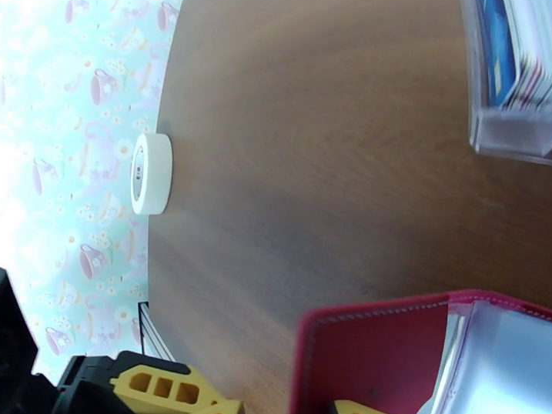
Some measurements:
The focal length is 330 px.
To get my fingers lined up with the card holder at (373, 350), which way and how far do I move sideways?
2.0 cm to the right.
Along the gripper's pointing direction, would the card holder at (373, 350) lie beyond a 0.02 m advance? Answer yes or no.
No.
